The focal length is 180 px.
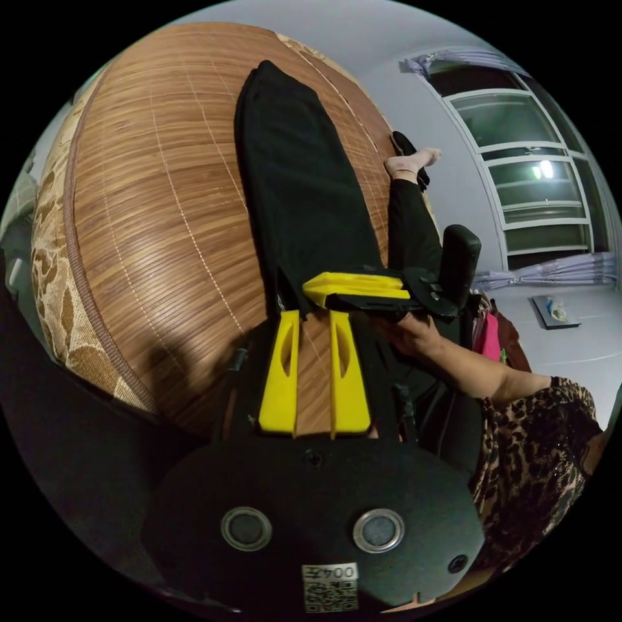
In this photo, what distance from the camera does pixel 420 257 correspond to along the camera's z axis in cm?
56.1

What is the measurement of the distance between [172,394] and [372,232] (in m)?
0.560

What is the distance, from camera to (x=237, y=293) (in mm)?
229

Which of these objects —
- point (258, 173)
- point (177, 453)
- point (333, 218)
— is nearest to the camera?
point (177, 453)

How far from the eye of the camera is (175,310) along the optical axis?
0.173 m

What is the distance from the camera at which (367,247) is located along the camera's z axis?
1.470ft

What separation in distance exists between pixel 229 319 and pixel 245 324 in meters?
0.023

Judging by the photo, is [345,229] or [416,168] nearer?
[345,229]

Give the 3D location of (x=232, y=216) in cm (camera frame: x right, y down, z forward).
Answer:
(-11.6, -14.2, 22.3)

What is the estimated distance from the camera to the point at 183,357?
0.176 meters

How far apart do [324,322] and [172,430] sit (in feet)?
0.953

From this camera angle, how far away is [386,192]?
620 millimetres

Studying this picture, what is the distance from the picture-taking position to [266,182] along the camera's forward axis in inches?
9.87

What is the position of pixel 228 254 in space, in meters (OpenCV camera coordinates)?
(-0.115, -0.083, 0.220)

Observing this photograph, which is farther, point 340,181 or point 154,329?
point 340,181

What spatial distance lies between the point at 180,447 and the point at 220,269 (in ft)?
0.767

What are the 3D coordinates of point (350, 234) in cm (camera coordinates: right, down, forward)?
(8.6, -19.3, 40.3)

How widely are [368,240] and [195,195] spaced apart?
0.408 metres

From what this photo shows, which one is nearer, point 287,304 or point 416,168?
point 287,304

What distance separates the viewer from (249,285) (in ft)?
0.792

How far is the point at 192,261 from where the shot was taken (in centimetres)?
18.7

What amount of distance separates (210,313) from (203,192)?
0.169m

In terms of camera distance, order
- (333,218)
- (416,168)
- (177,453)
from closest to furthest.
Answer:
(177,453)
(333,218)
(416,168)
